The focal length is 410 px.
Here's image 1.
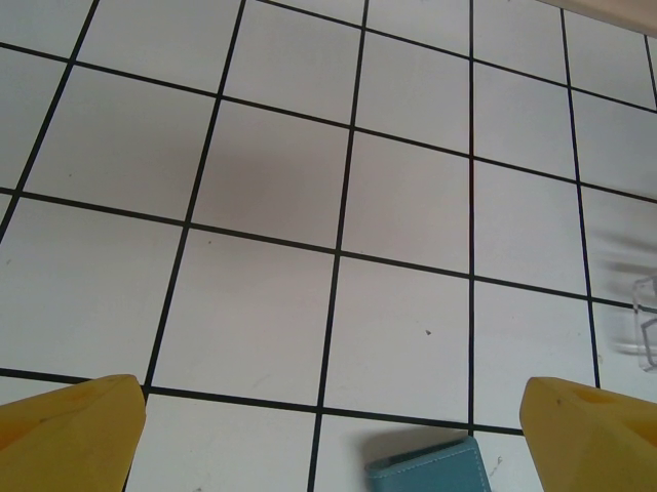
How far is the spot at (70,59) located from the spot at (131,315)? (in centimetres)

about 18.4 cm

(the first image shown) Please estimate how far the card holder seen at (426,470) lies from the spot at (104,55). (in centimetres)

about 34.2 cm

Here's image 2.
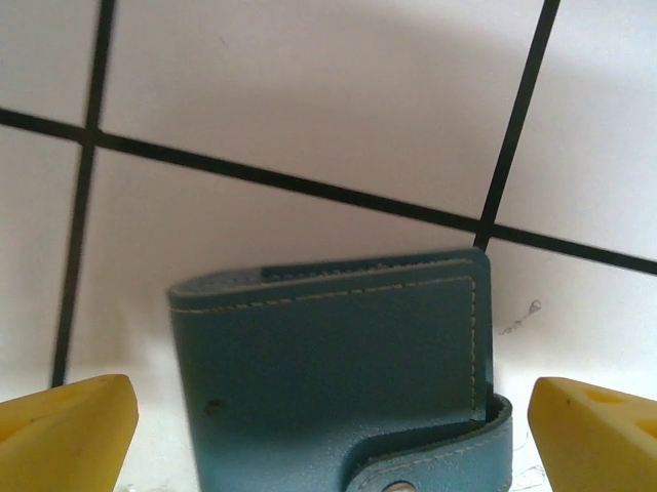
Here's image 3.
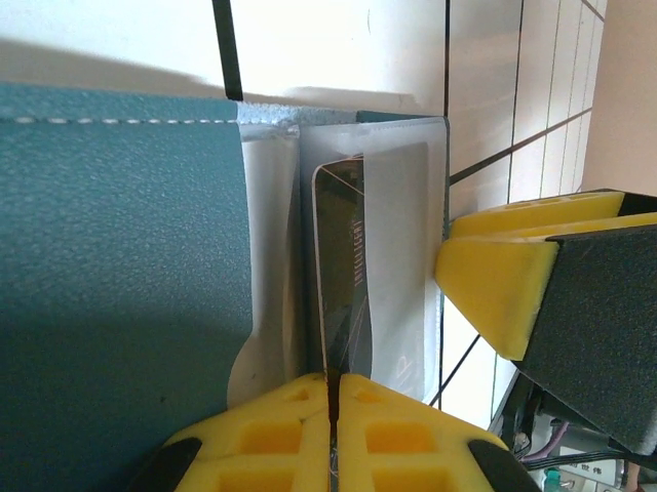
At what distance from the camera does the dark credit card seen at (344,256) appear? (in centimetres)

about 8.6 cm

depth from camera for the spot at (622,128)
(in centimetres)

about 53.2 cm

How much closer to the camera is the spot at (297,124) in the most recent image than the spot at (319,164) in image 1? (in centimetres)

20.9 cm

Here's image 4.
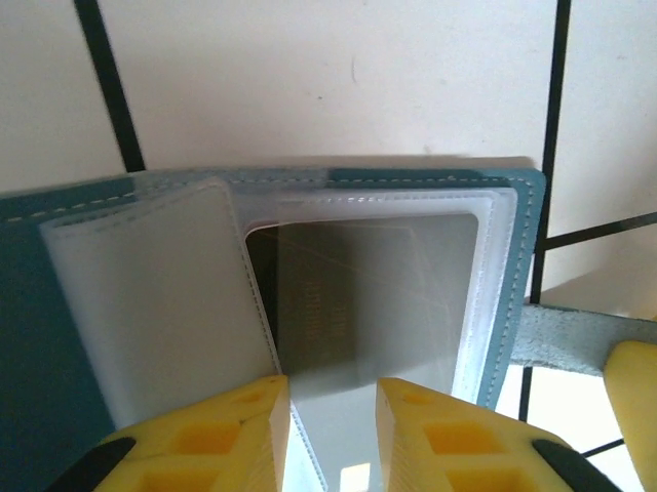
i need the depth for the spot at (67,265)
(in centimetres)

about 7.6 cm

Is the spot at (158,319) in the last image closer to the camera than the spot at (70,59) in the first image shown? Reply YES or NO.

YES

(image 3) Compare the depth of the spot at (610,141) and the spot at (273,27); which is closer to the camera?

the spot at (273,27)

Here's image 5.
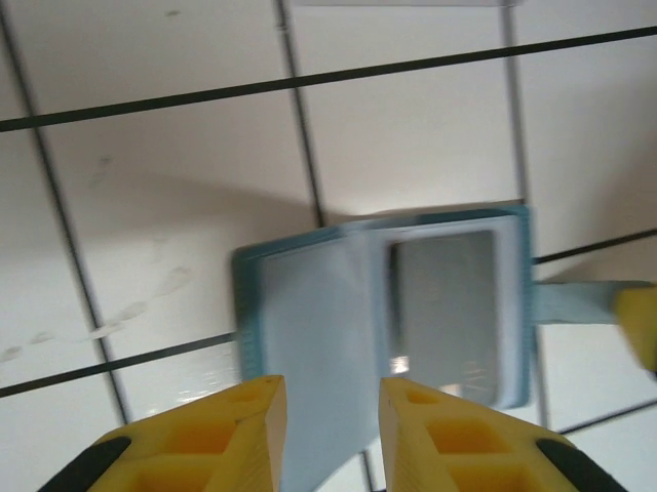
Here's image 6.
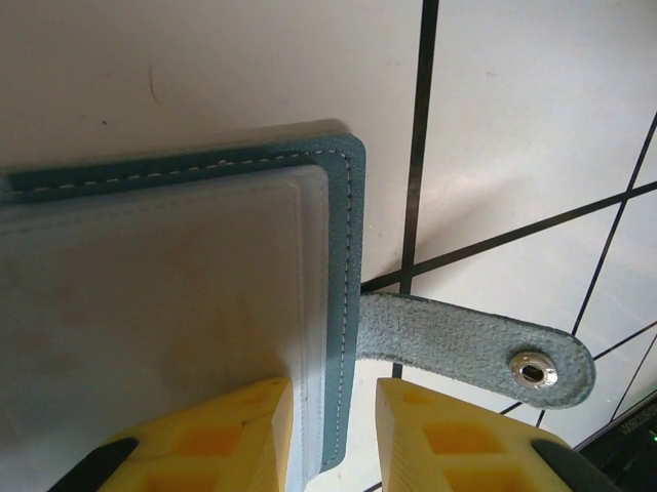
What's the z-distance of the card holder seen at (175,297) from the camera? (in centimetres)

about 7.1 cm

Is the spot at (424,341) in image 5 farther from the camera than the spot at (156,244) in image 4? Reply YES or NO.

YES

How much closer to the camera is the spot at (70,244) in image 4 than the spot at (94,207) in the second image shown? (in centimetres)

2.2 cm

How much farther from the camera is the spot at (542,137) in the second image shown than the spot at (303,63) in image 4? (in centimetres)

2.0 cm

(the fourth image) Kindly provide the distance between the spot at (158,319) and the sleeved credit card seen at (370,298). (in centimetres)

about 4.7 cm

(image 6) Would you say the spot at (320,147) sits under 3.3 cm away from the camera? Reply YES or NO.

NO

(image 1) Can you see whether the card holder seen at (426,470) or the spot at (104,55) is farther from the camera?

the spot at (104,55)

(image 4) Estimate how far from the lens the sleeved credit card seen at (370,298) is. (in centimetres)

about 9.8 cm

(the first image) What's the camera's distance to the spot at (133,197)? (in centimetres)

about 25.8 cm

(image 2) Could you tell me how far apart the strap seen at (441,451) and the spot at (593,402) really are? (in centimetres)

about 3.4 cm

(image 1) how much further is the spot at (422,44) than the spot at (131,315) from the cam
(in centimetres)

about 11.4 cm

